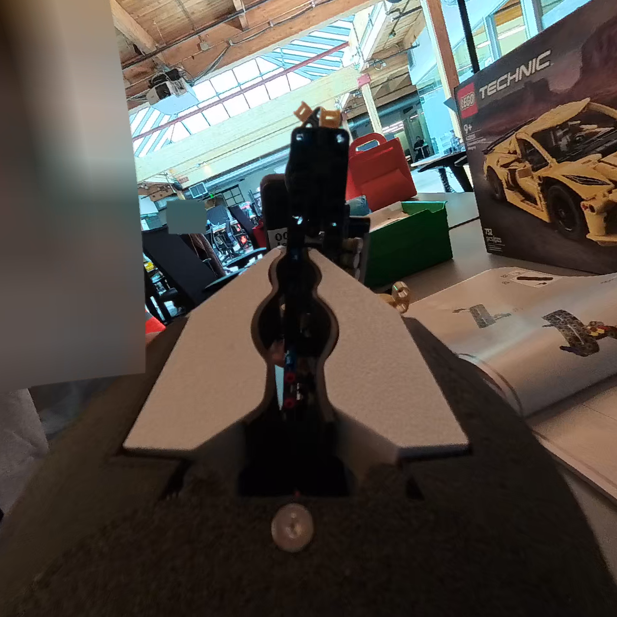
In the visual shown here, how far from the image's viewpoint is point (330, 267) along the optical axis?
118 millimetres

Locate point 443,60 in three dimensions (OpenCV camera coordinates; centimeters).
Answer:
(183.3, -338.7, 459.0)

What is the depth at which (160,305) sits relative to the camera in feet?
11.970

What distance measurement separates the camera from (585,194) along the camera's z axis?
0.367 meters

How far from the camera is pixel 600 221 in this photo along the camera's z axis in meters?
0.364

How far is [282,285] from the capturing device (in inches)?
5.16

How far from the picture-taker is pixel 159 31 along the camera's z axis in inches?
163.60

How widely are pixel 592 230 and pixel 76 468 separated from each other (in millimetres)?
480

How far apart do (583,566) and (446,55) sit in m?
6.030

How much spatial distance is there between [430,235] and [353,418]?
22.91 inches

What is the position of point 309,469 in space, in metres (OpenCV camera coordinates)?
(0.000, 0.057, 0.130)

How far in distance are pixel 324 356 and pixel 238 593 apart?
5.6cm

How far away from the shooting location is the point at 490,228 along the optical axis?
0.544 meters

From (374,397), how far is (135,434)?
47mm

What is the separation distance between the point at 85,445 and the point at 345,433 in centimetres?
4.9

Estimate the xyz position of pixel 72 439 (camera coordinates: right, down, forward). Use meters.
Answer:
(-0.044, 0.024, 0.066)

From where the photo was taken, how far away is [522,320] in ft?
1.074

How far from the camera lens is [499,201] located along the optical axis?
1.637ft
